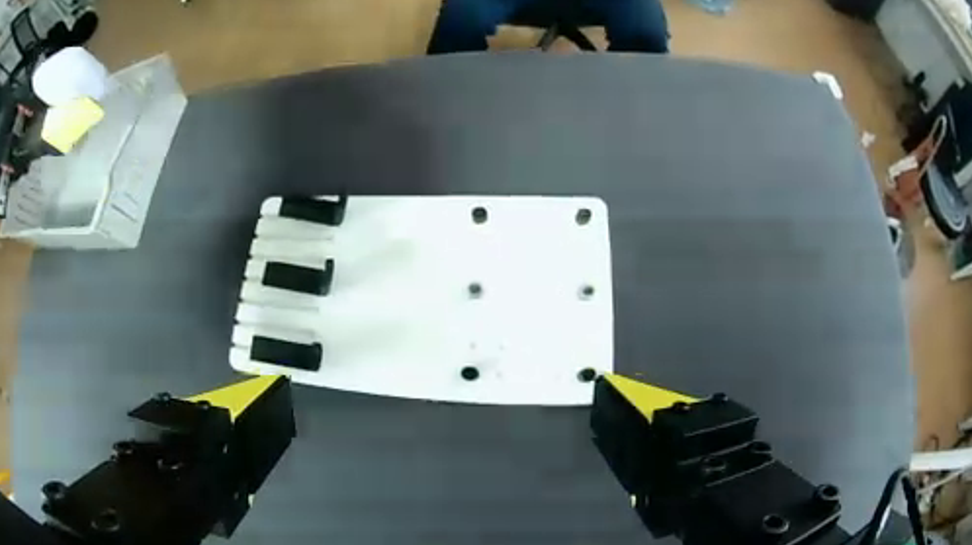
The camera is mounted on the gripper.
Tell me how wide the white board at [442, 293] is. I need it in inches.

6.1 in, roughly.

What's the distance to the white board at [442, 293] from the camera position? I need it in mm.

Around 303 mm.

